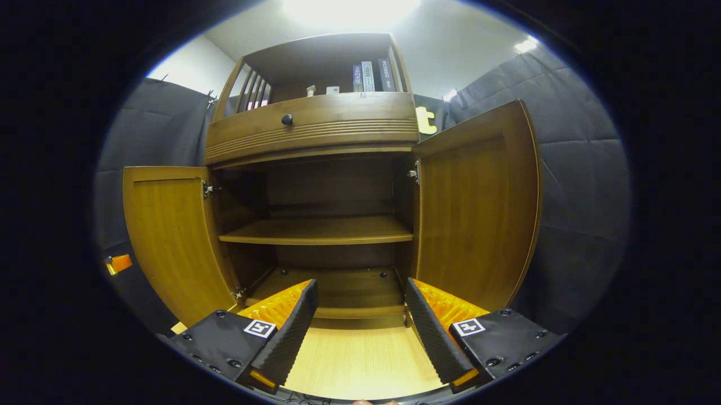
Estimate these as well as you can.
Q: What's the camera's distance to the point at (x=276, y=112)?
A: 33.6 centimetres.
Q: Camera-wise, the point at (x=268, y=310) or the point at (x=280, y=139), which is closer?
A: The point at (x=268, y=310).
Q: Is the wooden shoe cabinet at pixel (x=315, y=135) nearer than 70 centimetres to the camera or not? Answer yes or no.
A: Yes.
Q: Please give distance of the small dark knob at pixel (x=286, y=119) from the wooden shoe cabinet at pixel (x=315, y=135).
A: 8.1 centimetres.
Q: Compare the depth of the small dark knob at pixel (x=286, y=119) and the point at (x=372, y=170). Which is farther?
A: The point at (x=372, y=170).
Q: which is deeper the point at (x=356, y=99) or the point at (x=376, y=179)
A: The point at (x=376, y=179).
